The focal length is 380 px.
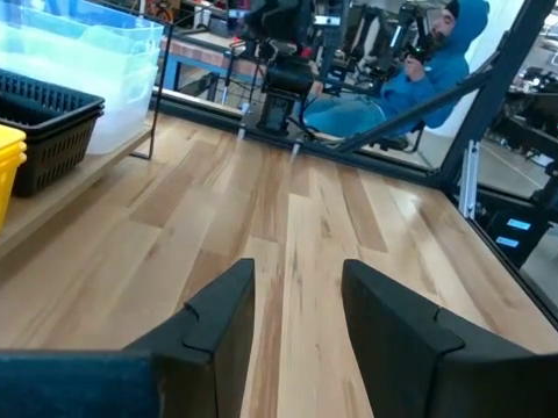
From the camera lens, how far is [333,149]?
0.743 m

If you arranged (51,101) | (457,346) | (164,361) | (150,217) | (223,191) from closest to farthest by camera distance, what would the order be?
(164,361), (457,346), (51,101), (150,217), (223,191)

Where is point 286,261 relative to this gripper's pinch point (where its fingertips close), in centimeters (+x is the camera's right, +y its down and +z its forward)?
(0.0, 3.6, 29.0)

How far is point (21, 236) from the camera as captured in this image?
26.5 cm

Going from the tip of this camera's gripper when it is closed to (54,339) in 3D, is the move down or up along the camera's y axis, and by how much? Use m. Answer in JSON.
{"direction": "down", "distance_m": 0.067}

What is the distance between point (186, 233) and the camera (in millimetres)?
394

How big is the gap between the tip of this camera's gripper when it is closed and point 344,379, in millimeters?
213

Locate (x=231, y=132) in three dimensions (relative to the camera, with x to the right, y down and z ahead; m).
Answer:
(-0.091, -0.146, 0.722)

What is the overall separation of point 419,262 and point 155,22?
43.2 centimetres

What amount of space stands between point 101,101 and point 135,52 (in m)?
0.077

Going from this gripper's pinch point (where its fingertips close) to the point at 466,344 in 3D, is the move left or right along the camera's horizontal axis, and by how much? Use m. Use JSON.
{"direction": "right", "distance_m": 0.023}

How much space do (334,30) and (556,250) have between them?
393.0cm

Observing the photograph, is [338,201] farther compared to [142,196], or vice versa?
[338,201]

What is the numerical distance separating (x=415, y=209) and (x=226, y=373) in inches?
24.62

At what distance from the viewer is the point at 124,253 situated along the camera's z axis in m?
0.340

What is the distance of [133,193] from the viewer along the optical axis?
0.435 meters

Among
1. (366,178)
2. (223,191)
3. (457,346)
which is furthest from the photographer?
(366,178)

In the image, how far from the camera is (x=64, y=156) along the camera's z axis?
315 millimetres

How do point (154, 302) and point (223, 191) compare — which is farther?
point (223, 191)

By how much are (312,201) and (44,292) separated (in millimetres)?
363

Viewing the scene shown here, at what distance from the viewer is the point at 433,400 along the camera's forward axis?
0.062 meters

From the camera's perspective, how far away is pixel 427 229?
0.578 metres

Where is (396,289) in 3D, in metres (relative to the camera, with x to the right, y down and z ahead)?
(0.026, 0.018, 0.084)

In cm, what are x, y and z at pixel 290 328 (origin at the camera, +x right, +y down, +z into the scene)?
(0.9, 10.1, 31.7)

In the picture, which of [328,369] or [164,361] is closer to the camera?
[164,361]

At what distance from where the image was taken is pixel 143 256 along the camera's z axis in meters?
0.344

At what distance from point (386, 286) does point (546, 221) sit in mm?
902
